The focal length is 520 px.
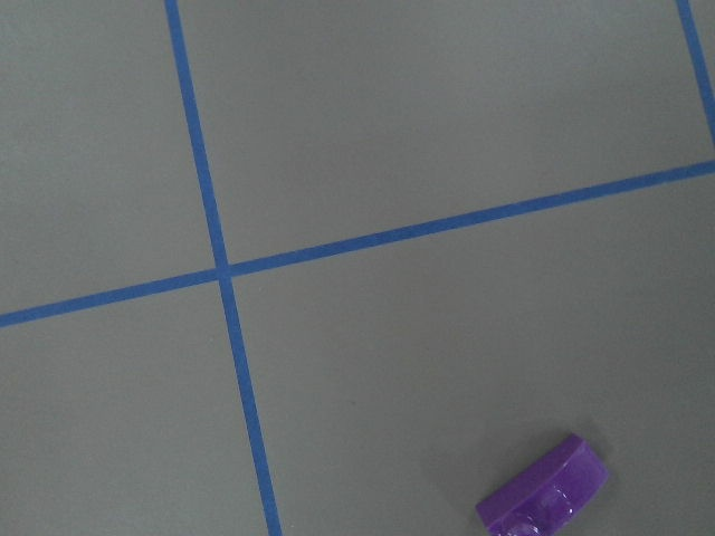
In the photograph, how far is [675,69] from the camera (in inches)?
15.89

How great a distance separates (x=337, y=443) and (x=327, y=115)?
25.3cm

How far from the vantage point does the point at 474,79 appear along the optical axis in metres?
0.406

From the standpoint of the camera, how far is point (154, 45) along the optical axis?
16.18 inches

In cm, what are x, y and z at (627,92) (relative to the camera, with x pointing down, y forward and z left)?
(-13.9, 40.4, -21.0)

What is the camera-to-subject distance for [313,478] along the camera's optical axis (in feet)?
1.293

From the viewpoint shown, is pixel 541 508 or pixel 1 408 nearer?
pixel 541 508

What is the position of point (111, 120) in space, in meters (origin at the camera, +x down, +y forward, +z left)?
(-0.119, 0.409, 0.194)

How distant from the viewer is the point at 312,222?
40.2 centimetres

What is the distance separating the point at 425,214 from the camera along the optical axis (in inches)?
15.80

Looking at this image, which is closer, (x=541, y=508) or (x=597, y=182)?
(x=541, y=508)

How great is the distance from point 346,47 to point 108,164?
0.208m

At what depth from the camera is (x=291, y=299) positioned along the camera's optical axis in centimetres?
40.0

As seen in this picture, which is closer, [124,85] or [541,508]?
[541,508]

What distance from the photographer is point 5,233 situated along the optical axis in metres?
0.406

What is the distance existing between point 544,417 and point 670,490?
0.359ft

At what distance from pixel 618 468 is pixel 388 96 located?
0.334m

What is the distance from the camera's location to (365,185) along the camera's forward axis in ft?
1.322

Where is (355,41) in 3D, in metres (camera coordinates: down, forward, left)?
(-0.180, 0.408, 0.002)

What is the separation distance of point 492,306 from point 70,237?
331 millimetres

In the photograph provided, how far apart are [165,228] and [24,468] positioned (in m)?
0.214
